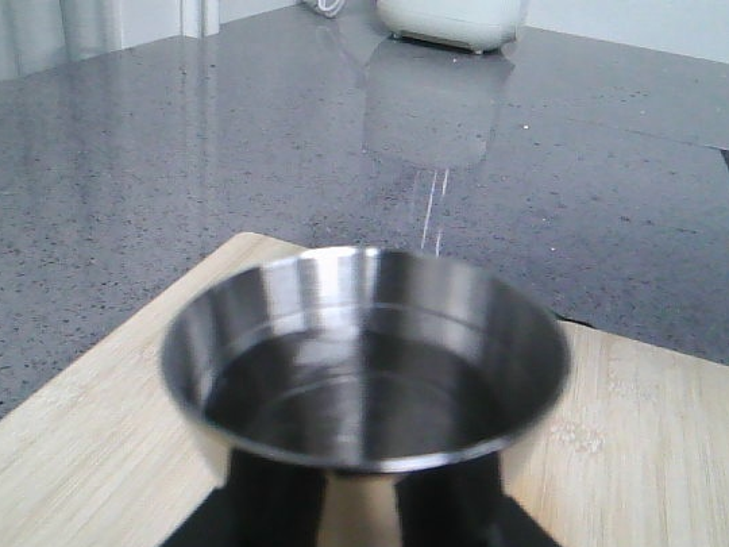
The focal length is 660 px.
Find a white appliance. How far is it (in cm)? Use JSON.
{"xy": [477, 26], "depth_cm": 89.7}
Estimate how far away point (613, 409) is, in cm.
27.5
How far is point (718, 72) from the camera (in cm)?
107.9
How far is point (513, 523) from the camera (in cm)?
8.6
